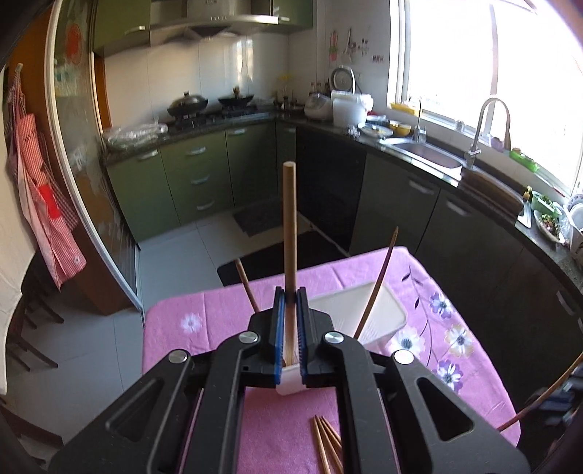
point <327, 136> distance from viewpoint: 113 centimetres.
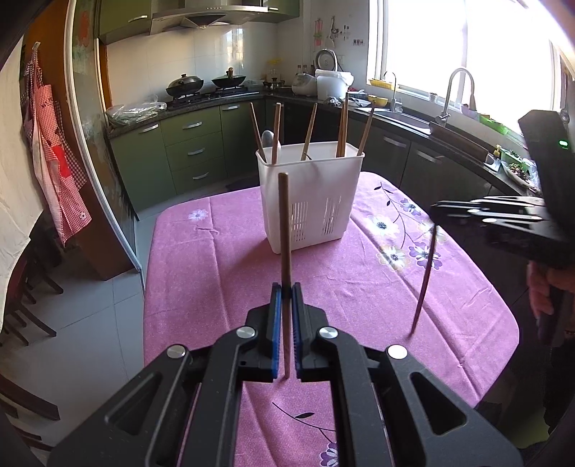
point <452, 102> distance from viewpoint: 89 centimetres.
